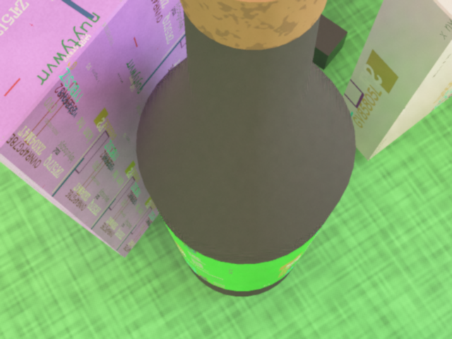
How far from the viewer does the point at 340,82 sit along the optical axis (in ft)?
1.393

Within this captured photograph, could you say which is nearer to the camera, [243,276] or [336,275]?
[243,276]

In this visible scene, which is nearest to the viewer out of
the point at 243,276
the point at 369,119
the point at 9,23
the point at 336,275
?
the point at 9,23

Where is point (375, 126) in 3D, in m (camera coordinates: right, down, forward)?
(0.086, -0.025, 0.365)

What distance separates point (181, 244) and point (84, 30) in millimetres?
99

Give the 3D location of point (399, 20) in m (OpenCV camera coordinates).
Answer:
(0.075, -0.064, 0.273)

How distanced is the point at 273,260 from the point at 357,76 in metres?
0.141

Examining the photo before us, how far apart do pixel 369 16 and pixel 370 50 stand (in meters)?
0.137

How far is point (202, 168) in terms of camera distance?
7.11 inches

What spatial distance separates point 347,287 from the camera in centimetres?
38.7

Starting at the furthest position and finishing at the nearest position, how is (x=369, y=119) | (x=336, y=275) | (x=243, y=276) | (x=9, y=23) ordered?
(x=336, y=275) → (x=369, y=119) → (x=243, y=276) → (x=9, y=23)

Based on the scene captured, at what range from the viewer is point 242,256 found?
223 mm

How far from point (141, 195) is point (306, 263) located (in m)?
0.116

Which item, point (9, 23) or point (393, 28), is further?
point (393, 28)

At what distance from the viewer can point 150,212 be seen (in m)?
0.380

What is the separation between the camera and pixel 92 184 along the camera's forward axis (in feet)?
0.876

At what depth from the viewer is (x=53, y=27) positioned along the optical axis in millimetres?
193

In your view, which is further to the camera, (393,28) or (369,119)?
(369,119)

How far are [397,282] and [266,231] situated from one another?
0.704ft

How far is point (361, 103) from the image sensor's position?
36.0 cm

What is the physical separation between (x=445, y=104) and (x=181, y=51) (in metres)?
0.226

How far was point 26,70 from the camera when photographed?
189 mm

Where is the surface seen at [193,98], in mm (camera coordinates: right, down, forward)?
(-8, -18, 164)
